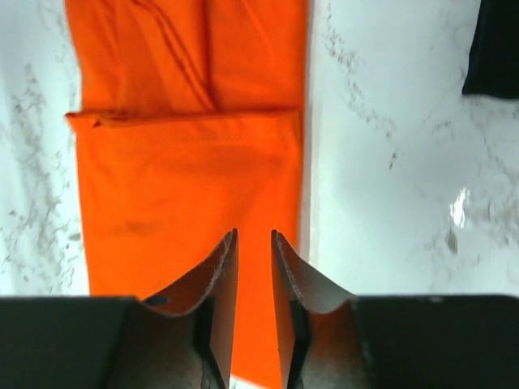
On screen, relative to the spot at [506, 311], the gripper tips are higher.
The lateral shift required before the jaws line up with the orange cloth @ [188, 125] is 4.3cm to the left.
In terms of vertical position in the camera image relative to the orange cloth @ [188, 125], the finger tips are further down.
